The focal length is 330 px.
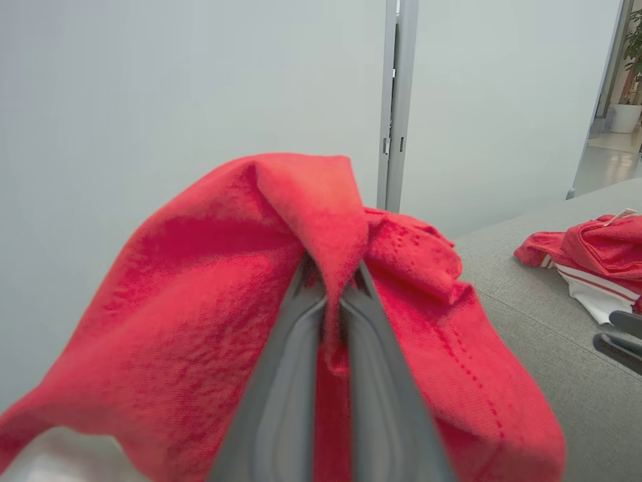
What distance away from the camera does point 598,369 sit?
1.192 ft

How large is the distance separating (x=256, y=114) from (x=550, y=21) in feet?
2.768

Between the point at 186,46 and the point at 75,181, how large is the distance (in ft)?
0.875

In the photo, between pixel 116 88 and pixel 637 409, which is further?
pixel 116 88

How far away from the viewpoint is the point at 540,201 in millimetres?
1166

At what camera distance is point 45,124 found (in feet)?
1.448

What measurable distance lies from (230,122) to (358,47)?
28.5 centimetres

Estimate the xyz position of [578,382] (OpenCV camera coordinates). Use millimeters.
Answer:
(300, 165, 374)

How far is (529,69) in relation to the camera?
33.87 inches

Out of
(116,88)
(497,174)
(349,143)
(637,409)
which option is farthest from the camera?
(497,174)

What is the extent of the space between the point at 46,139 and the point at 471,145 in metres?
0.916

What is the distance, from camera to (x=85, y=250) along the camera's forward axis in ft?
1.800

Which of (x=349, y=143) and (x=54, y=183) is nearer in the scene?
(x=54, y=183)

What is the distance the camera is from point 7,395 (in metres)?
0.537

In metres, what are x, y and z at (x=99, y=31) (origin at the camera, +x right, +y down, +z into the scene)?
(-0.295, -0.279, 0.420)

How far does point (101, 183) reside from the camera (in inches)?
20.23

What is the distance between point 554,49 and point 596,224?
784 millimetres

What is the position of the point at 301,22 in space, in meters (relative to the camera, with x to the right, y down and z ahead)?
(-0.031, -0.370, 0.541)

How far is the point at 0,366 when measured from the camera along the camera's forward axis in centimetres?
53.4

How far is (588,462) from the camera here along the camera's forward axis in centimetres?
36.3

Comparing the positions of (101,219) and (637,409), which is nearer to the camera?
(637,409)

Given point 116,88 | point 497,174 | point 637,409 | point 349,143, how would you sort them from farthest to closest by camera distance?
point 497,174
point 349,143
point 116,88
point 637,409

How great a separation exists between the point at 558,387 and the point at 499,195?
77.5 centimetres
